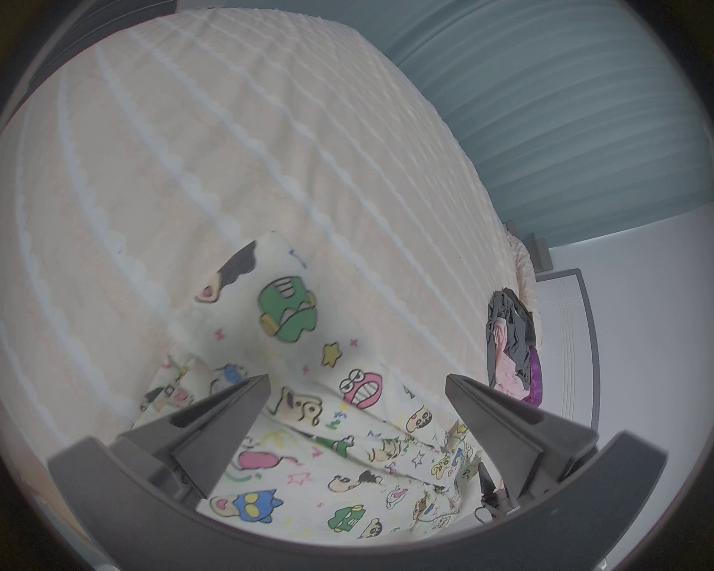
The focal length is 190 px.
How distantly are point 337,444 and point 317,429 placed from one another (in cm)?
2.6

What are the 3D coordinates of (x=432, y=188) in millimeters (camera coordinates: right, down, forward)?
(170, -218, 385)

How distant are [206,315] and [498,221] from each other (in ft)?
4.13

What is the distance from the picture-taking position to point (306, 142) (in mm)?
197

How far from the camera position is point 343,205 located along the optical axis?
214 millimetres

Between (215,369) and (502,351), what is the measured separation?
595mm

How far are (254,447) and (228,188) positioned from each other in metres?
0.20

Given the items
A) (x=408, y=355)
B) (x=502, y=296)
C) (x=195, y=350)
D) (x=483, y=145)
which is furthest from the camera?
(x=483, y=145)

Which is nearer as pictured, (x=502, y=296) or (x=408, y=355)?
(x=408, y=355)

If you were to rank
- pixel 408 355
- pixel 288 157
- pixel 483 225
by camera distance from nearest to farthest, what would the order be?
1. pixel 288 157
2. pixel 408 355
3. pixel 483 225

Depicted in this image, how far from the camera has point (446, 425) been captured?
274 millimetres

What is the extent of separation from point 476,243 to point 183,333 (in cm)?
64.4

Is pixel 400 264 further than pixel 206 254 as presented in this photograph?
Yes

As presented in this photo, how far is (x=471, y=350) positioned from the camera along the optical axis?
36.6cm

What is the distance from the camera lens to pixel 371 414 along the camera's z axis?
0.559ft

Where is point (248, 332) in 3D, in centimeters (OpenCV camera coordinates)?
(-7.3, 3.2, 11.8)

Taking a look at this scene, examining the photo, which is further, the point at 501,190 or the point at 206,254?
the point at 501,190

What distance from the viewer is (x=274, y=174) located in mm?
166

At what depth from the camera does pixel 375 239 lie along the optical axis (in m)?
0.24

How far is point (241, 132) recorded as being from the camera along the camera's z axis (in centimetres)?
14.8

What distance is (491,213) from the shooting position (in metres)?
0.77

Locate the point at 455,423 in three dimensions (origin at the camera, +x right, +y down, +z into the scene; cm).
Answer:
(19.0, 26.3, 29.4)
